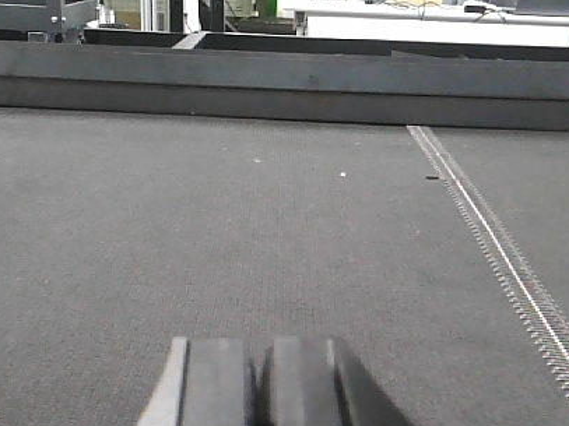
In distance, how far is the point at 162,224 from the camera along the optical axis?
1.855 feet

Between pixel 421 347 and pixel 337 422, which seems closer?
pixel 337 422

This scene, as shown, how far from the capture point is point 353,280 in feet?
1.60

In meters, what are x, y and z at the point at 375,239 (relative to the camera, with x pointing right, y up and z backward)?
(0.072, -0.021, -0.557)

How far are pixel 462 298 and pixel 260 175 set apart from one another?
278 millimetres

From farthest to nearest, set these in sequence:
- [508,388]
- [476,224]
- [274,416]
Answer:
[476,224], [508,388], [274,416]

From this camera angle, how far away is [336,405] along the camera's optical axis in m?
0.10

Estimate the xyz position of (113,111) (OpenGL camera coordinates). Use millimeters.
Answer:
(-230, 138, -922)

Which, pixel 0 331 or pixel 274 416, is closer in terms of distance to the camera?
pixel 274 416

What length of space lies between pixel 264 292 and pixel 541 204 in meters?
0.31

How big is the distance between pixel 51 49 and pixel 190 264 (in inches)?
20.81

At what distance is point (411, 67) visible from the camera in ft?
2.91

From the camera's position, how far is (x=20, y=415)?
1.100ft

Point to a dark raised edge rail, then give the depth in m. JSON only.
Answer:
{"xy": [252, 80], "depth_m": 0.895}

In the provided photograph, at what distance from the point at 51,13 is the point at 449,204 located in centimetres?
113.9

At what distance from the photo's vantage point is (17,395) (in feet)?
1.14

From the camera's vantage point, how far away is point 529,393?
1.238 ft

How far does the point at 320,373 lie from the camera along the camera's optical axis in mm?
104
